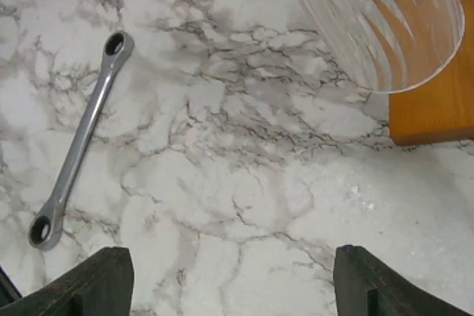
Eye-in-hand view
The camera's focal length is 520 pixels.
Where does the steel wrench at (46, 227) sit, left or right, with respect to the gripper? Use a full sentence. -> In this image, the steel wrench at (46, 227) sits on the gripper's left.
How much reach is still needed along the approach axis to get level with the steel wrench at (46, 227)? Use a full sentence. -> Ignoring sideways offset, the steel wrench at (46, 227) is ahead of the fingertips along the approach axis by 8.8 in.
